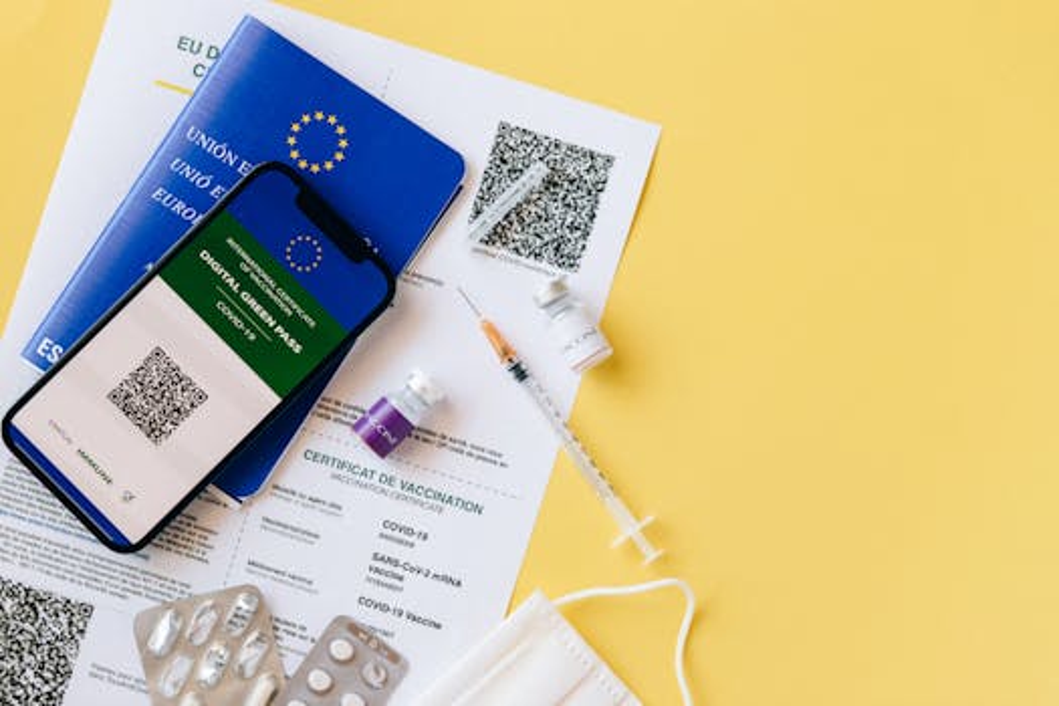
**Question:** Measure the syringe near (569,440) to the spot at pixel (549,95), straight line. [centimeters] Answer in a sentence.
**Answer:** They're about 12.8 centimetres apart.

**Question:** Estimate the distance from the camera to the vial with purple cap near (398,414). [centimeters] Answer in a sentence.
**Answer:** Its depth is about 59.6 centimetres.

**Question:** How far back from the lens is the syringe? [centimeters] Tell me briefly.
**Answer:** About 60.5 centimetres.

**Question:** What's the distance from my viewpoint to the passport cover? [centimeters] Tell me briefly.
**Answer:** About 60.5 centimetres from the camera.

**Question:** Estimate the distance that separates the passport cover near (224,150) and the vial with purple cap near (398,414). [centimeters] Answer in a sentence.
**Answer:** My estimate is 11.6 centimetres.

**Question:** the depth at the vaccine vial near (571,327)? [centimeters] Answer in a sentence.
**Answer:** It's about 59.6 centimetres away.

**Question:** Say the depth of the spot at pixel (321,259). [centimeters] Answer in a sentence.
**Answer:** I'd say 59.6 centimetres.

**Question:** Range to the spot at pixel (251,372)? [centimeters] Tell me briefly.
**Answer:** 59.4 centimetres or so.

